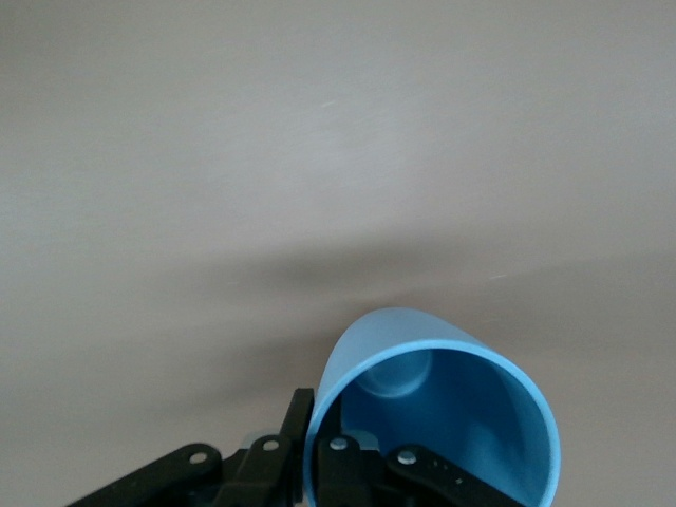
What depth would a depth sensor at the camera report for the spot at pixel (x=548, y=448), in mm? -> 133
please estimate depth for the spot at pixel (x=418, y=271)
Give it in mm. -> 307
Could you estimate how far the spot at pixel (x=407, y=24) is from the camera, in mm? -> 279
Would you say the spot at pixel (x=438, y=359) sits under 200 mm away from the camera? (yes/no) -> No.
